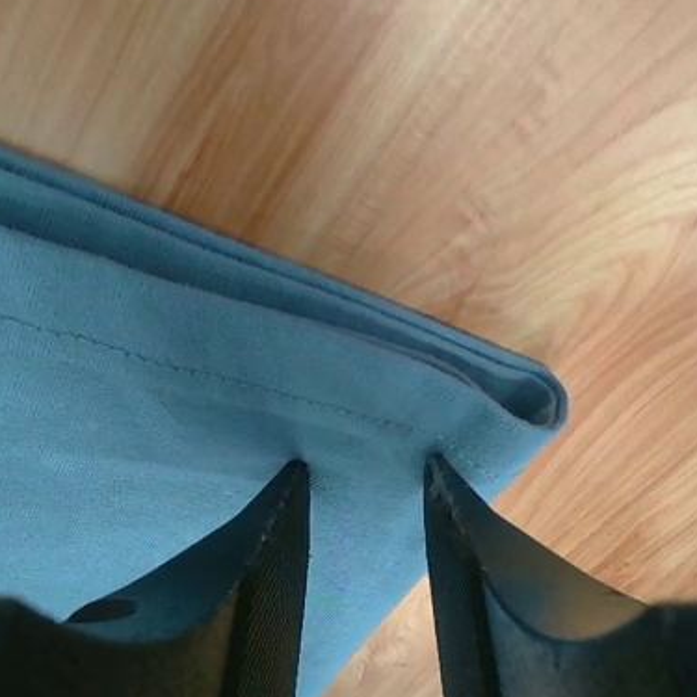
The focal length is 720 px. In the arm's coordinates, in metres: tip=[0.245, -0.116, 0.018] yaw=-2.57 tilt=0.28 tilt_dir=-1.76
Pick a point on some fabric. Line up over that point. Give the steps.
Fabric: at (49, 378)
Spot straight below the gripper: (365, 474)
Offset right in the picture ≈ -0.054 m
Offset up in the picture ≈ 0.035 m
Picture right, in the arm's axes = (cos(yaw), sin(yaw)) = (cos(-2.57), sin(-2.57)) = (-0.841, -0.541)
Picture up, in the arm's axes = (-sin(yaw), cos(yaw)) = (0.541, -0.841)
Move = offset right * picture right + offset up * picture up = -0.054 * (-0.841, -0.541) + 0.035 * (0.541, -0.841) = (0.064, 0.000) m
Target = tip + move = (0.245, -0.116) + (0.064, 0.000) = (0.309, -0.116) m
Distance to move = sqrt(0.064^2 + 0.000^2) = 0.064 m
Lined up already (within 0.02 m)? 0.064 >= 0.02, so no
